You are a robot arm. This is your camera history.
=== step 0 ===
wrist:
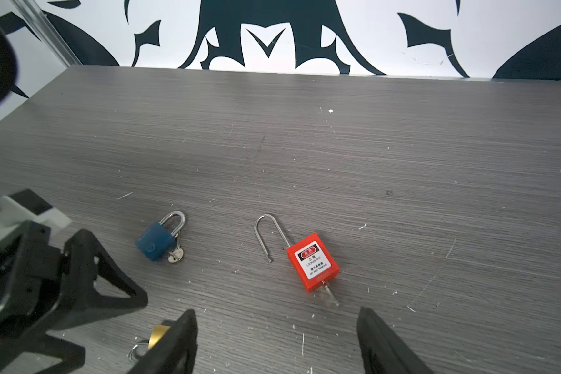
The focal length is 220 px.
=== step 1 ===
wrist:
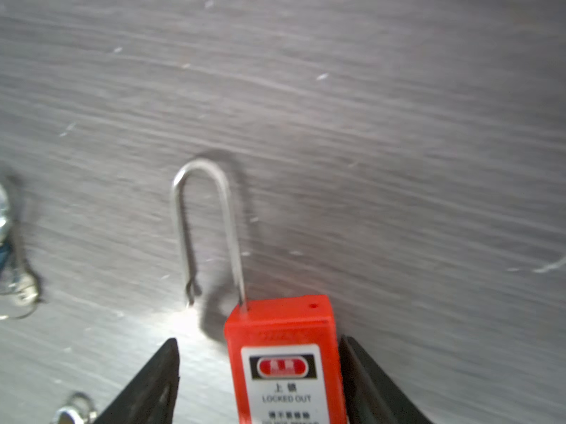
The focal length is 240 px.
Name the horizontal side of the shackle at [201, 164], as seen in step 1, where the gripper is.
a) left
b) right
b
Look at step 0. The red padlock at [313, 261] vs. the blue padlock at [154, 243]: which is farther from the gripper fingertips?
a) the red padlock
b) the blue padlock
b
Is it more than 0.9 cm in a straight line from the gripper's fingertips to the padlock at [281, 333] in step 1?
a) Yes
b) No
a
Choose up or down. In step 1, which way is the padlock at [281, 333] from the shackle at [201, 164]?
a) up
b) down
b
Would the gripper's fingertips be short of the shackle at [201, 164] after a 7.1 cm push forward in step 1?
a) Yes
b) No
b
